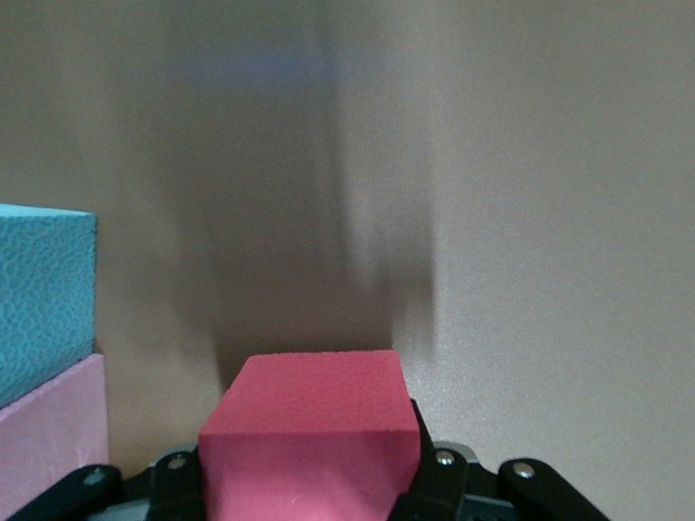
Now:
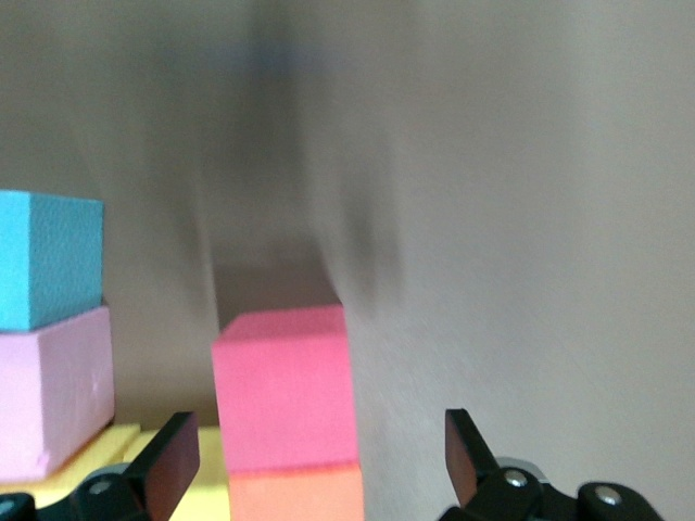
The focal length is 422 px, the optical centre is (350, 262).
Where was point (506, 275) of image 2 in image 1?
[638, 331]
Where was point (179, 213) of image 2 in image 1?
[199, 232]
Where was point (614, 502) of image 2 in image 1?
on the gripper
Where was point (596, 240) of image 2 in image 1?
out of view
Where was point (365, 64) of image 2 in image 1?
[465, 31]
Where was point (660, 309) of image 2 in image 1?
out of view
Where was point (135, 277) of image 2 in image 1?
[137, 316]
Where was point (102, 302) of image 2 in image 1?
[94, 348]
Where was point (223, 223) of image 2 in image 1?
[257, 248]
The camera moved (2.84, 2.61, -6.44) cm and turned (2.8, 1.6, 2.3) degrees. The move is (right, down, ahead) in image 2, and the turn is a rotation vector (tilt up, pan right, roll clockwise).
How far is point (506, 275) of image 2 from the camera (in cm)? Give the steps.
Match in image 1: (638, 331)
Lens distortion: small
Without the rotation = (638, 331) rotated by (-2.8, -1.6, -2.3) degrees = (626, 340)
Parallax in x = 626 - 506 = 120 px
Pixels from centre = 626 - 350 = 276 px
Depth = (focal length * move right - pixels from centre * move ahead) / parallax = (422 * 2.84 - 276 * (-6.44)) / 120 = (1198.48 - (-1777.44)) / 120 = 2975.92 / 120 = 24.8 cm
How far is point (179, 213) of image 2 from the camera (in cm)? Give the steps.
Match in image 1: (199, 232)
Lens distortion: small
Without the rotation = (199, 232) rotated by (-2.8, -1.6, -2.3) degrees = (185, 259)
Parallax in y = 259 - 213 = 46 px
Pixels from centre = 259 - 262 = -3 px
Depth = (focal length * move down - pixels from centre * move ahead) / parallax = (422 * 2.61 - (-3) * (-6.44)) / 46 = (1101.42 - 19.32) / 46 = 1082.1 / 46 = 23.5 cm
